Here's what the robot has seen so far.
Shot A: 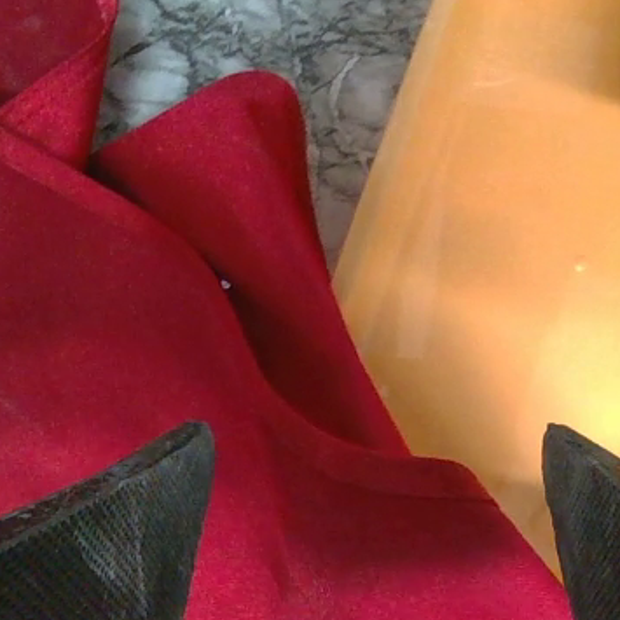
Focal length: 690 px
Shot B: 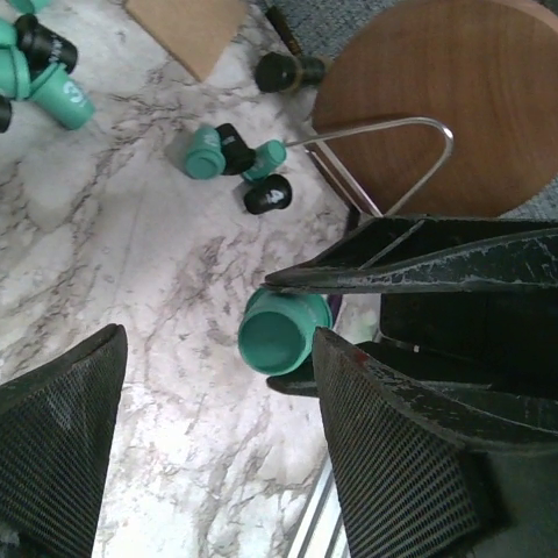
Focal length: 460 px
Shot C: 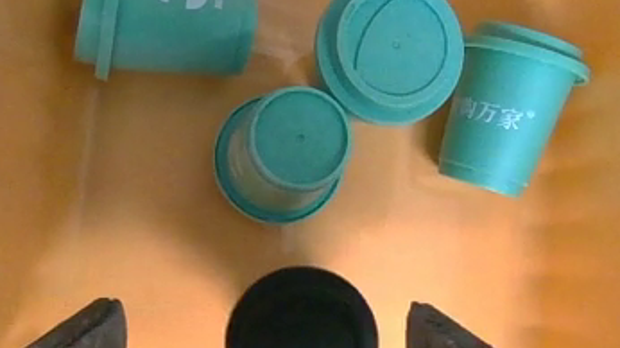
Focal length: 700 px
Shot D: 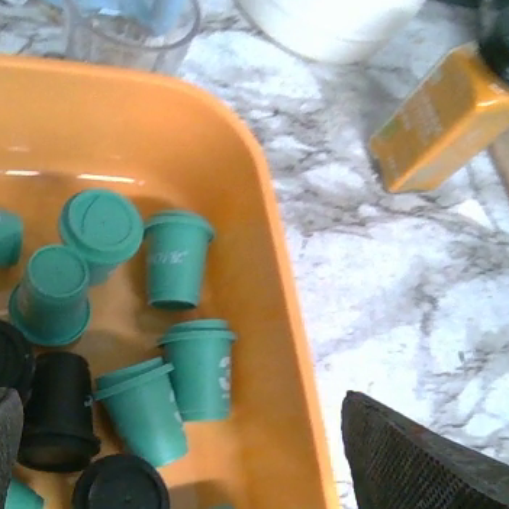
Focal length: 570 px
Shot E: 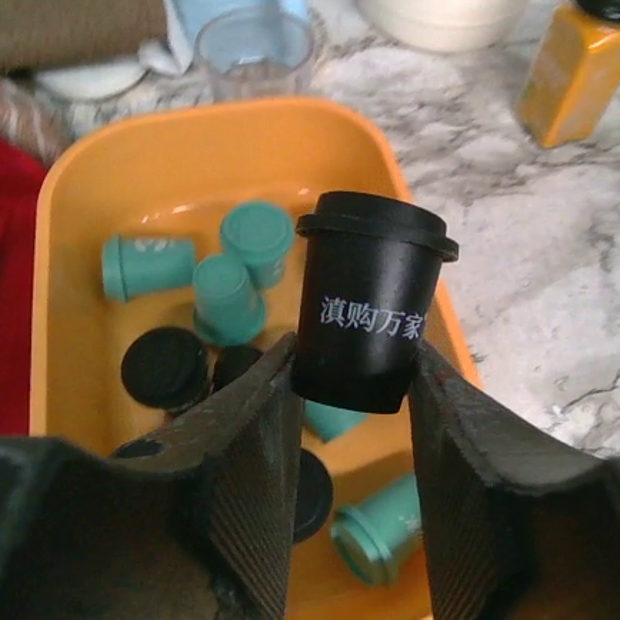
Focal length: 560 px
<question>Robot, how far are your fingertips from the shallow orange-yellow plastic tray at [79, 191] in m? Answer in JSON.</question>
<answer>{"value_m": 0.182}</answer>
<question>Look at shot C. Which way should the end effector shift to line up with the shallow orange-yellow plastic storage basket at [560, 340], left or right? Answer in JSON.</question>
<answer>{"value": "right"}</answer>
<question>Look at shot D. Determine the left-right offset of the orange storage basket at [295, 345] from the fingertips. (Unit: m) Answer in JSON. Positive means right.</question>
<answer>{"right_m": 0.049}</answer>
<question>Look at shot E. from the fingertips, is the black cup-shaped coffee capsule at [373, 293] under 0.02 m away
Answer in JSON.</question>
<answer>{"value": false}</answer>
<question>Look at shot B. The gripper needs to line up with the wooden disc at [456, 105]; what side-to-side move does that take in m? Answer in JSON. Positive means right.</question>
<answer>{"right_m": 0.227}</answer>
